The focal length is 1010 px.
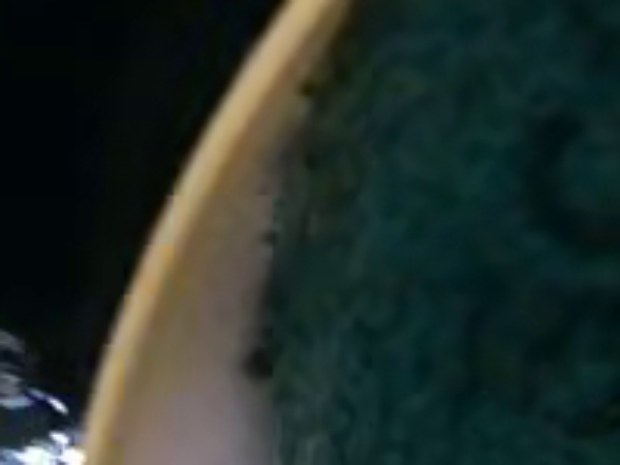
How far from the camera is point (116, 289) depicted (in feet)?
0.266

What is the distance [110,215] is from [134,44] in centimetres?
1.3

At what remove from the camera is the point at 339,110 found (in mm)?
76

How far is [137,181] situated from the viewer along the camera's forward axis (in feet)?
0.255

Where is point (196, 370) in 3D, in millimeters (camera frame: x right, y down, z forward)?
(-9, 12, 84)

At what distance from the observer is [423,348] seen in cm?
7.0

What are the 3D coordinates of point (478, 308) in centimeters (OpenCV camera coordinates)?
(1.2, 0.5, 6.8)

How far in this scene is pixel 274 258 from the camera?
3.22 inches

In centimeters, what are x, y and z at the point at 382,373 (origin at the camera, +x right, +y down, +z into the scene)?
(0.5, 1.0, 7.1)

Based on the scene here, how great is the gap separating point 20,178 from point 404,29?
3.0cm

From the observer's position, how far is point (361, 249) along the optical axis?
73 mm

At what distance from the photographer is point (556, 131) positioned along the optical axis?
0.066m

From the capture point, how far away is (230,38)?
0.075 meters

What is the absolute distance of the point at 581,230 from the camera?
0.217 feet
